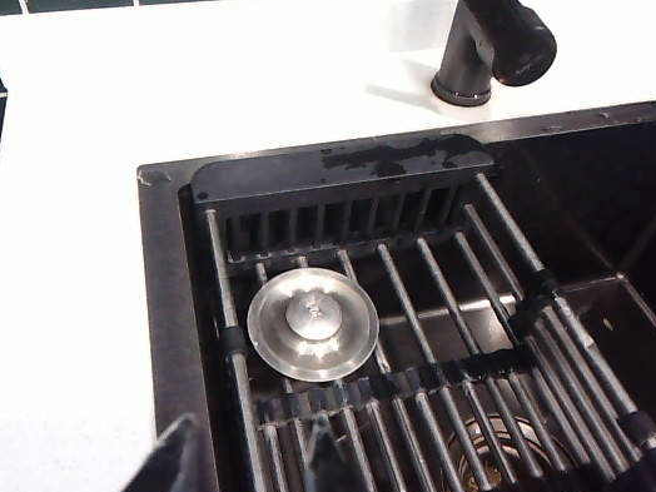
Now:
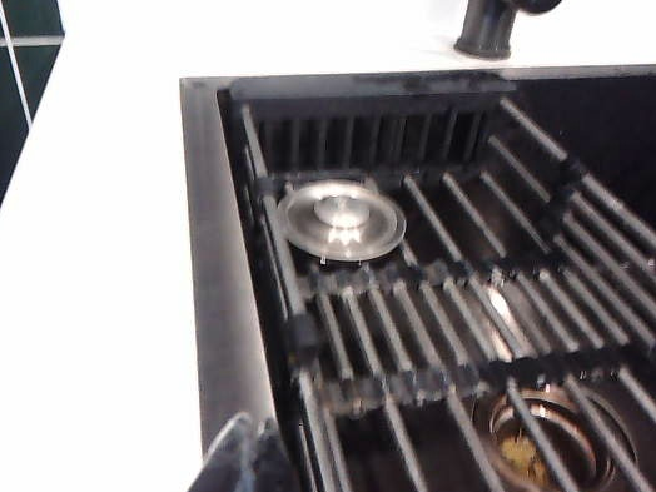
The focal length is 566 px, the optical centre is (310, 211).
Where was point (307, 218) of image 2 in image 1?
[279, 323]
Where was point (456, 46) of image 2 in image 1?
[432, 87]
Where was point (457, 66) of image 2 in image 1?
[433, 123]
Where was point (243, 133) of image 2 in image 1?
[208, 239]
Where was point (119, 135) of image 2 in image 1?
[76, 276]
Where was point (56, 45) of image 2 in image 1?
[1, 99]
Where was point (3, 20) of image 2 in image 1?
out of view
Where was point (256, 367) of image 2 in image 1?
out of view
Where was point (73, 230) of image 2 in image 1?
[37, 444]
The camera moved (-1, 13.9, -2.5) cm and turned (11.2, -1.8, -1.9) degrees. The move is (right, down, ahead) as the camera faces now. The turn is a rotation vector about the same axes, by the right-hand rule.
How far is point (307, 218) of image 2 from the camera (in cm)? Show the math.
Same point in image 1: (279, 323)
Lens distortion: small
With the camera's turn undone = (279, 323) rotated by (-11.2, 1.8, 1.9) degrees = (290, 443)
Shift in y = 443 − 218 = 225 px
Pixels from centre = 443 − 211 = 232 px
Depth = (focal length × move down − pixels from centre × move ahead) ÷ shift = (566 × 13.9 − 232 × (-2.5)) ÷ 225 = (7867.4 − (-580)) ÷ 225 = 8447.4 ÷ 225 = 37.5 cm
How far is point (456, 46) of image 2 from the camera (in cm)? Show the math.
Same point in image 1: (432, 87)
Lens distortion: small
With the camera's turn undone = (432, 87) rotated by (-11.2, 1.8, 1.9) degrees = (450, 203)
Shift in y = 203 − 46 = 157 px
Pixels from centre = 203 − 211 = -8 px
Depth = (focal length × move down − pixels from centre × move ahead) ÷ shift = (566 × 13.9 − (-8) × (-2.5)) ÷ 157 = (7867.4 − 20) ÷ 157 = 7847.4 ÷ 157 = 50.0 cm
